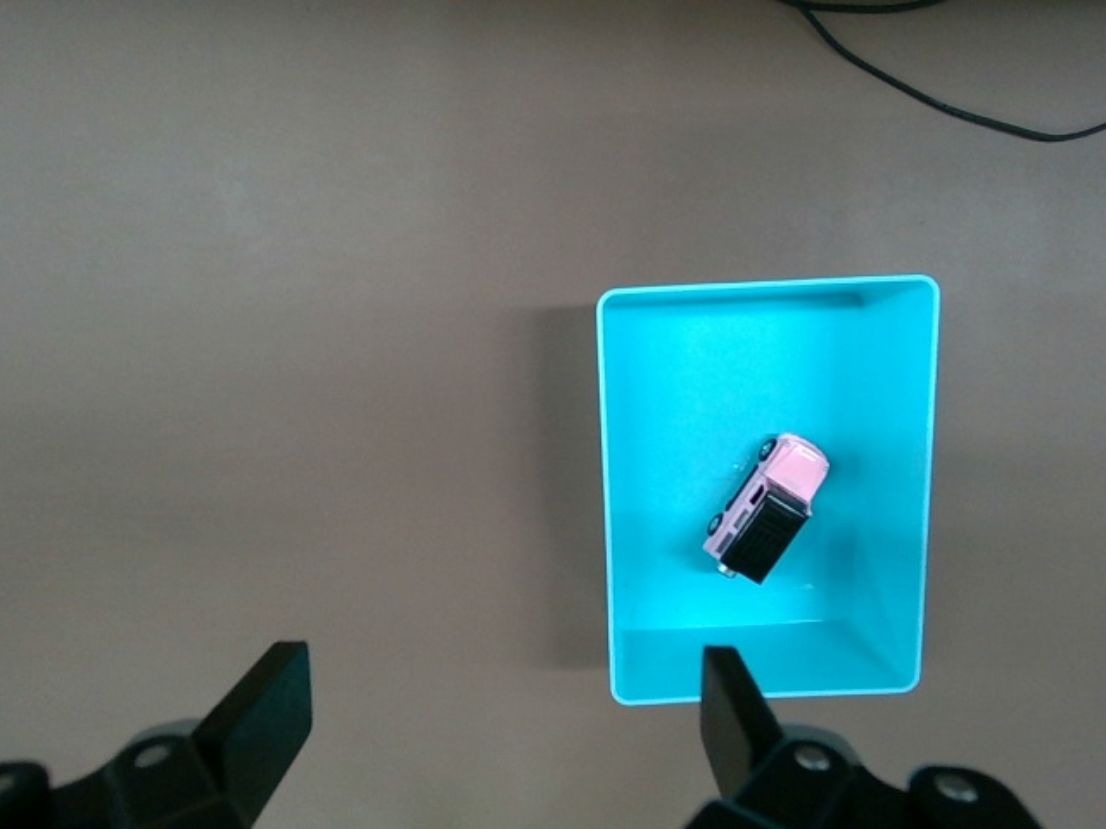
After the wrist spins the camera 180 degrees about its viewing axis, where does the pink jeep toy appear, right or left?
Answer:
left
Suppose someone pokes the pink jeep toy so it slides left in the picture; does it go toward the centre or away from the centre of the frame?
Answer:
toward the centre
